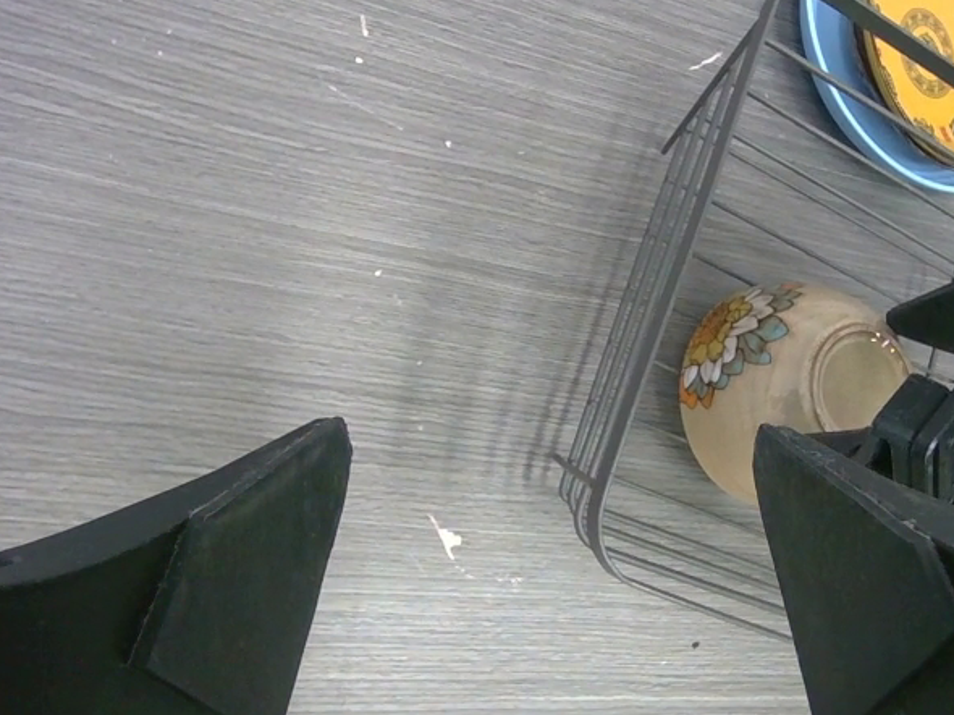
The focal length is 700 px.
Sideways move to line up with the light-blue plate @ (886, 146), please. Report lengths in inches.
Right by 7.5 inches
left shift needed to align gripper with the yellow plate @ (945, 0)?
No
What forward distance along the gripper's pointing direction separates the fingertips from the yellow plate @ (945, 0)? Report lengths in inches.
14.5 inches
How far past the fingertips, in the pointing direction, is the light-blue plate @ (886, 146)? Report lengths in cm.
26.5 centimeters
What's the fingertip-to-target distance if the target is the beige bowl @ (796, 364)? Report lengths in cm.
18.0 centimeters
